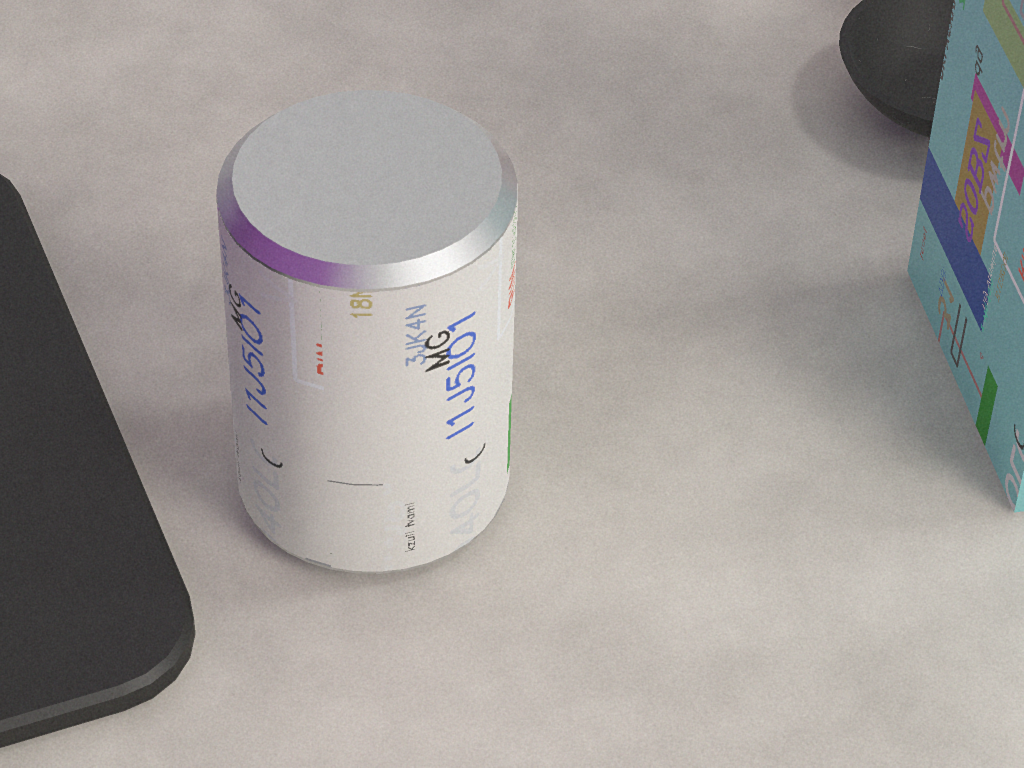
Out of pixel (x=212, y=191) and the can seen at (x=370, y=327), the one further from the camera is pixel (x=212, y=191).
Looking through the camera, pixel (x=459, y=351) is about 65.1 centimeters away.
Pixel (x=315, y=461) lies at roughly 67.0 centimeters from the camera.
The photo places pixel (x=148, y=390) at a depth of 74.9 centimeters.
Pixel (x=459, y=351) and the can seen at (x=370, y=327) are 2.8 centimeters apart.
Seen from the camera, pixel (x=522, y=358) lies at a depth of 76.2 centimeters.
